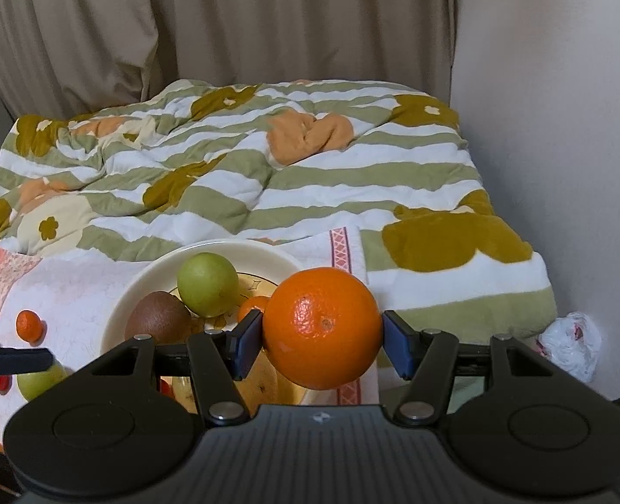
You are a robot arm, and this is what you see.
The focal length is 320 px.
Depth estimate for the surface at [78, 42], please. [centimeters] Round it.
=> Approximately 86 cm.
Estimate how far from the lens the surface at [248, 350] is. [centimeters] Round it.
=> About 11 cm.
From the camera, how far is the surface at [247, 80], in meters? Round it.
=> The camera is 1.21 m from the surface at [247, 80].
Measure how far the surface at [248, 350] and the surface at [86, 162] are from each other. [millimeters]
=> Roughly 1021 mm.
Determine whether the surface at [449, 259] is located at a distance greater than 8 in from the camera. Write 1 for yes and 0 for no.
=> 1
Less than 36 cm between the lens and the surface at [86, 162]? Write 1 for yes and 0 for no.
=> 0
